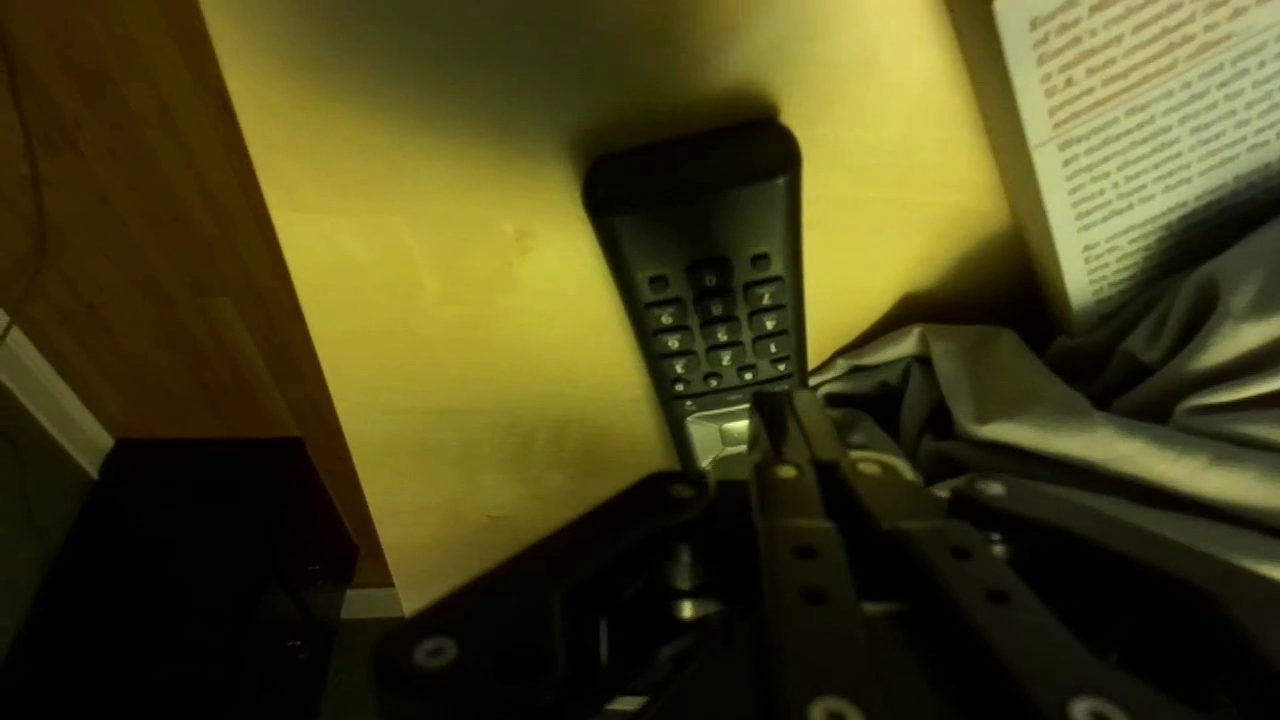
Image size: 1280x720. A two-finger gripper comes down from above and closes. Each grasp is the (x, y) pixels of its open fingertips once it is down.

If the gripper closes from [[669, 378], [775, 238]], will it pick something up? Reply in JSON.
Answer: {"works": false, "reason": "too_narrow"}

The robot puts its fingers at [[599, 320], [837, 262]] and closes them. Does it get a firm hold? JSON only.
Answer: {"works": true}

